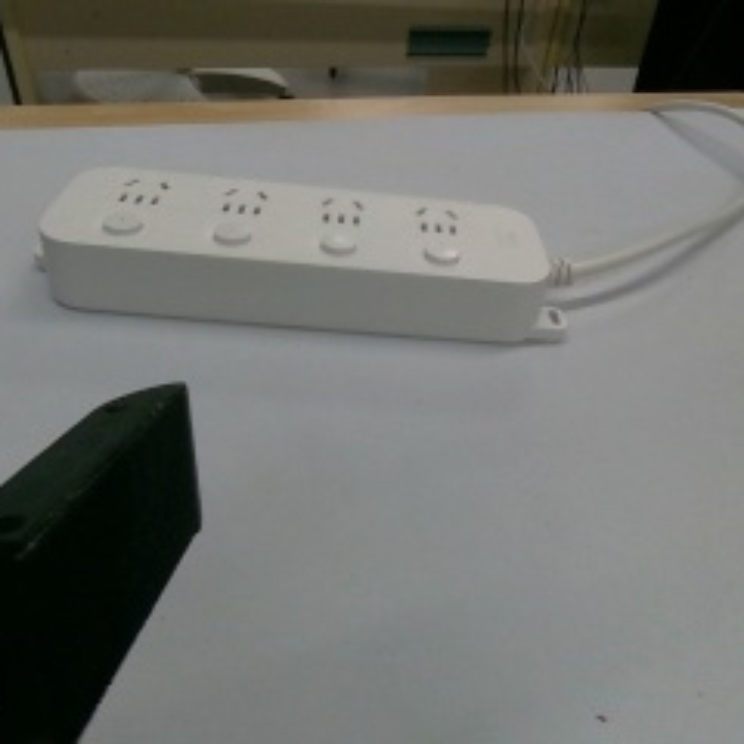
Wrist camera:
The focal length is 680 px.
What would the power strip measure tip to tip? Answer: 19.4 centimetres, roughly.
